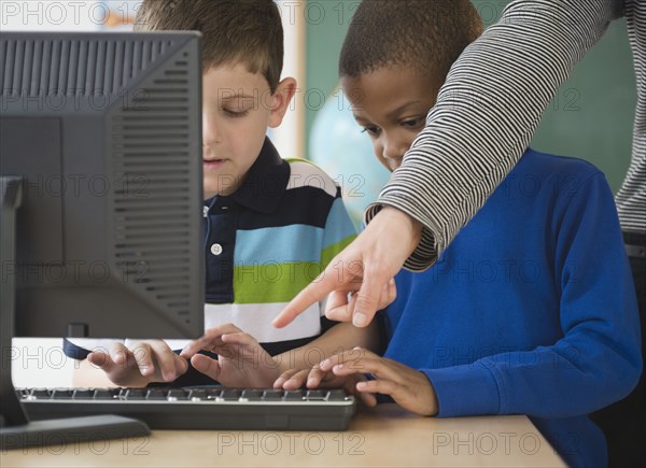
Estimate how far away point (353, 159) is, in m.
3.292
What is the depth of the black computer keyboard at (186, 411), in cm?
154.2
